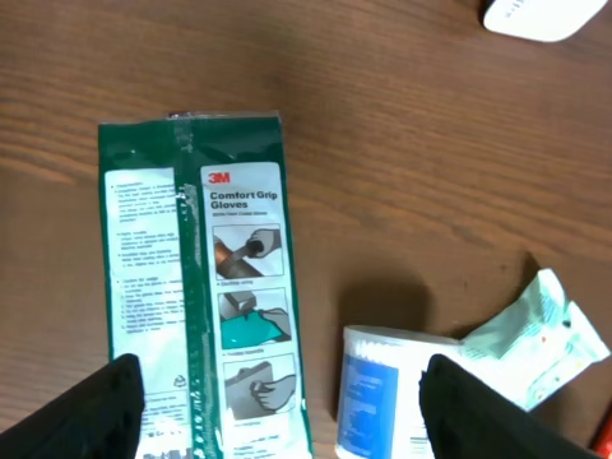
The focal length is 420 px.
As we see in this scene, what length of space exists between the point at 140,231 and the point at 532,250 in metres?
0.321

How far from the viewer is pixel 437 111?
36.6cm

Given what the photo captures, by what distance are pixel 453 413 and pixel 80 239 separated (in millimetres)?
286

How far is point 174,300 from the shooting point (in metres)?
0.287

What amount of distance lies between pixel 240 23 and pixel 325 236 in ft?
0.625

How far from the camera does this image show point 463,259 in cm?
35.1

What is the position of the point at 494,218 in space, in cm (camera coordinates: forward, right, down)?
(36.2, 16.0, -0.9)

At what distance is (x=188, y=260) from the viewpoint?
0.290m

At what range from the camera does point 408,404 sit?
0.812ft

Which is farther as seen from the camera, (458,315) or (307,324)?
(458,315)

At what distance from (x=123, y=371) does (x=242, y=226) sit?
221 mm

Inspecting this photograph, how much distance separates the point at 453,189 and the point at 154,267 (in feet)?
0.818

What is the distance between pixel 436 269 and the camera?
34.4 cm

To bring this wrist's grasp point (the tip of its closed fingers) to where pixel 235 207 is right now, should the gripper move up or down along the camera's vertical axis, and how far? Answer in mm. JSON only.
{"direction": "up", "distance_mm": 50}

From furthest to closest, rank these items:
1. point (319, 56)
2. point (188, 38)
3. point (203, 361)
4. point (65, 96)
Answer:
point (319, 56) → point (188, 38) → point (65, 96) → point (203, 361)

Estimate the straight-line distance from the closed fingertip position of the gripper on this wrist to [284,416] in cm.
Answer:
21.5

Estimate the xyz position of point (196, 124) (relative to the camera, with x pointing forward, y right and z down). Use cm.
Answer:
(31.5, -8.5, -8.1)

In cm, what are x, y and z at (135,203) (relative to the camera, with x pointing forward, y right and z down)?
(29.2, -12.3, -1.9)

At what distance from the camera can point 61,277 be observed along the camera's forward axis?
11.19 inches

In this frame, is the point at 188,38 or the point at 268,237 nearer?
the point at 268,237

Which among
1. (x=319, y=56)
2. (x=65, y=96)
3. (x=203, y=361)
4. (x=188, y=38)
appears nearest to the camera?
(x=203, y=361)

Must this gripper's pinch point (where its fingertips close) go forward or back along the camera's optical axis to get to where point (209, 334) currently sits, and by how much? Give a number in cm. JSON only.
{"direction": "forward", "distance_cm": 18.8}

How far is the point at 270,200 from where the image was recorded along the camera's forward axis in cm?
31.2

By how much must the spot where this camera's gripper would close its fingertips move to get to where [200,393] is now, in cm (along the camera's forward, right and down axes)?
(18.2, -6.5, 7.7)

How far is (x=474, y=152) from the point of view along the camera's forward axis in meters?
0.368

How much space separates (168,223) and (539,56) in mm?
369

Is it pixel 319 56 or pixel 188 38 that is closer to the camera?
pixel 188 38
